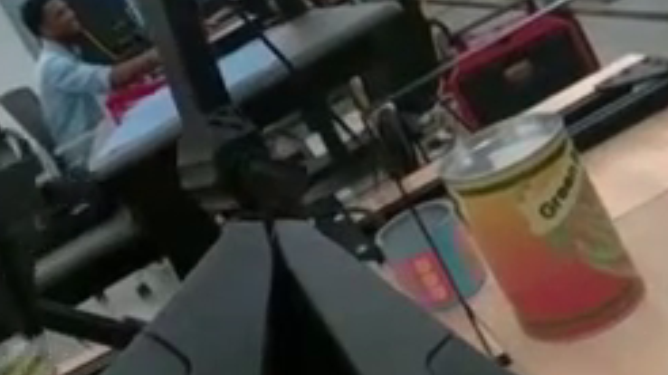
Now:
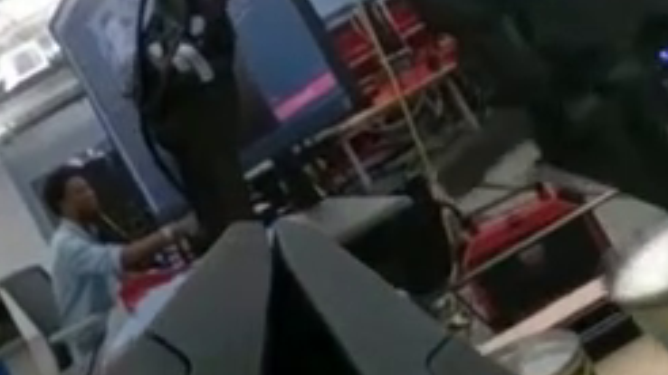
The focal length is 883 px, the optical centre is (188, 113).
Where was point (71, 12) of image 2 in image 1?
out of view
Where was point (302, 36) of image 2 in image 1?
out of view
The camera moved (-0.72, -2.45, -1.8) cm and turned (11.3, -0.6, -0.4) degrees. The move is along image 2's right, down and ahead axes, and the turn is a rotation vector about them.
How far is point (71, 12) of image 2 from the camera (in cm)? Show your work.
Same point in image 1: out of view, so can't triangulate
Estimated depth ≈ 157.1 cm
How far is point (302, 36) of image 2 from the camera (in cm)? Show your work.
Same point in image 1: out of view, so can't triangulate
Estimated depth ≈ 104.3 cm
